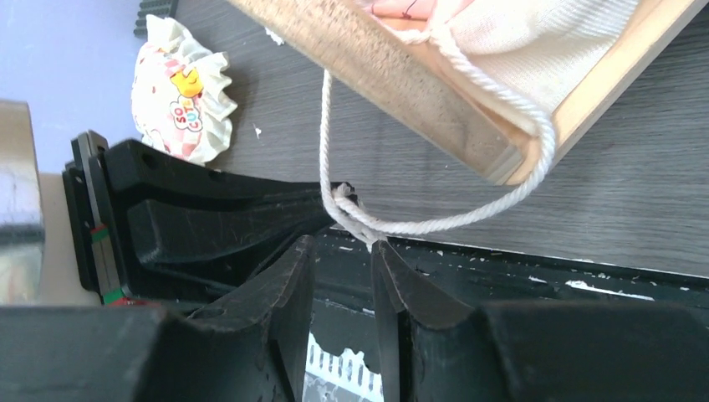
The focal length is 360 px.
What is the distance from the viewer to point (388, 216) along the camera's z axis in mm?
299

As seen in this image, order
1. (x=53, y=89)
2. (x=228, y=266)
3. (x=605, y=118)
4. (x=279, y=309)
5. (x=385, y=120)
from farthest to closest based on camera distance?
(x=53, y=89)
(x=385, y=120)
(x=605, y=118)
(x=228, y=266)
(x=279, y=309)

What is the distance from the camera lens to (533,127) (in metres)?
0.13

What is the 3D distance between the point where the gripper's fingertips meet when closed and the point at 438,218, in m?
0.14

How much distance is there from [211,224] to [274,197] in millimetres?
38

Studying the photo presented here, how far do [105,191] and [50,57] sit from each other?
0.62 m

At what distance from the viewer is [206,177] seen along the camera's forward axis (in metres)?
0.16

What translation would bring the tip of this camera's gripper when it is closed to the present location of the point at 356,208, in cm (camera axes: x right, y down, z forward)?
(0.6, -1.7, 4.2)

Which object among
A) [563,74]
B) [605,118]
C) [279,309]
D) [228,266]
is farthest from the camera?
[605,118]

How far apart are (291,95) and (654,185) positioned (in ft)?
1.04

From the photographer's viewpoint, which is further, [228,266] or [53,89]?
[53,89]

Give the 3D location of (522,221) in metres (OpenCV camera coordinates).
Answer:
(0.113, 0.010, 0.236)

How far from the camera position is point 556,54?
0.13m

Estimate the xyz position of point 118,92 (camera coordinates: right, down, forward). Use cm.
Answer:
(-41.0, -19.9, 63.3)

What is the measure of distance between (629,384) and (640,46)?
0.472 feet

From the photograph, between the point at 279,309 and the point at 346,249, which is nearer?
the point at 279,309

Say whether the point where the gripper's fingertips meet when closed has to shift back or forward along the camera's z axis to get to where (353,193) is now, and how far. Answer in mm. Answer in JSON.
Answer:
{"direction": "forward", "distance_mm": 56}

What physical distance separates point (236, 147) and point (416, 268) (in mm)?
277

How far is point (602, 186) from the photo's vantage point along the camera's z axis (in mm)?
211

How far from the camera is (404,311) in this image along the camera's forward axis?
77mm

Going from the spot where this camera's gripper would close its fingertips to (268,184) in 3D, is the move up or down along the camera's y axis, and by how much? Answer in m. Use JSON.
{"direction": "up", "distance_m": 0.028}

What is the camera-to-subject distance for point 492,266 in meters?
0.24

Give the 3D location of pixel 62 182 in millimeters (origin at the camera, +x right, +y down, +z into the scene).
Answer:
(-104, -8, 130)

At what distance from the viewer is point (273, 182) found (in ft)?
0.60

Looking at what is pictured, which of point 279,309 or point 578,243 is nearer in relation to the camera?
point 279,309

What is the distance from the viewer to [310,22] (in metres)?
0.08
